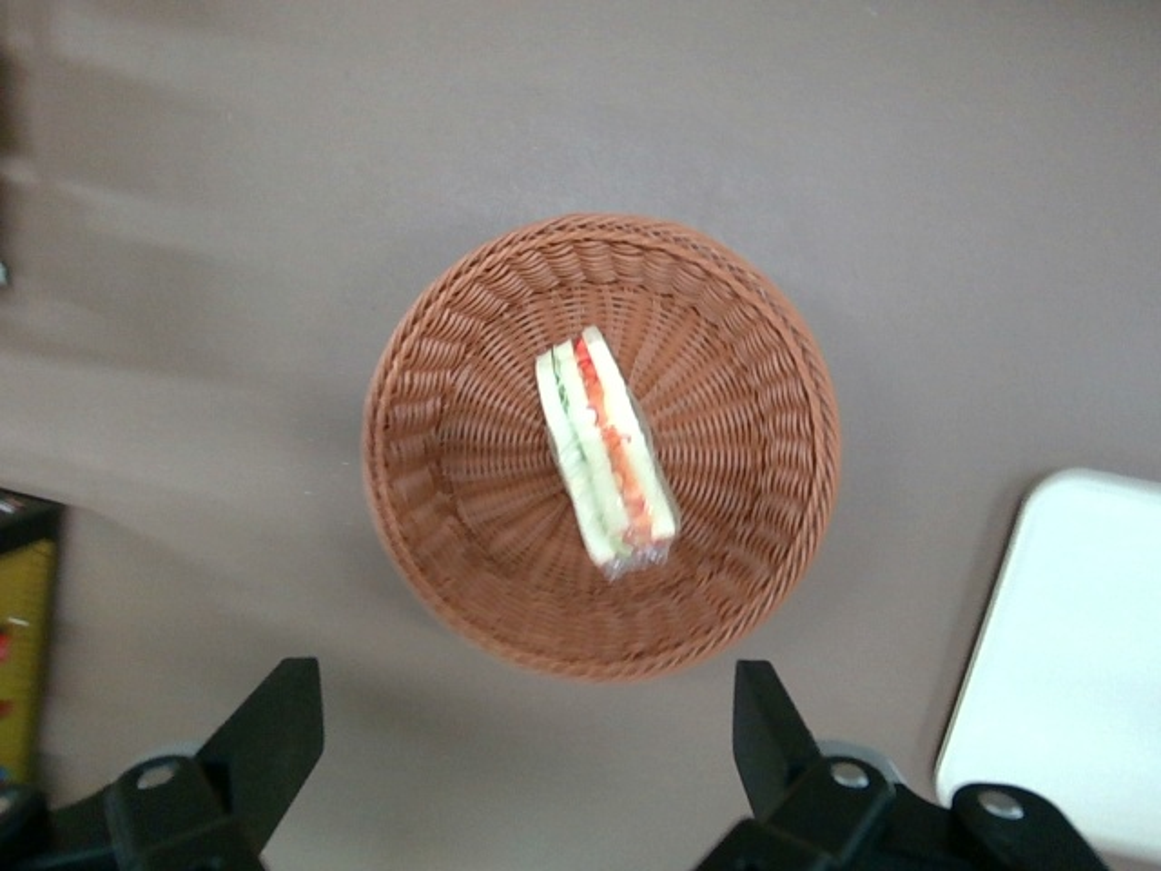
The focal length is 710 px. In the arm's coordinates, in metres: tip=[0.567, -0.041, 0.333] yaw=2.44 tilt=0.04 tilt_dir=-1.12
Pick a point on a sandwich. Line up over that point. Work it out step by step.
Sandwich: pixel (606, 454)
Going straight down, the gripper lands at: (576, 479)
Error right in the image: about 0.017 m
Error up in the image: about 0.013 m
Image right, in the arm's axes = (cos(yaw), sin(yaw)) = (cos(2.44), sin(2.44)) = (-0.764, 0.645)
Image up, in the arm's axes = (-sin(yaw), cos(yaw)) = (-0.645, -0.764)
Move = error right * image right + error up * image up = 0.017 * (-0.764, 0.645) + 0.013 * (-0.645, -0.764) = (-0.021, 0.001) m
Target = tip + move = (0.567, -0.041) + (-0.021, 0.001) = (0.546, -0.040) m
Length of the move = sqrt((-0.021)^2 + 0.001^2) = 0.021 m
Lined up already (within 0.02 m)? 0.021 >= 0.02, so no
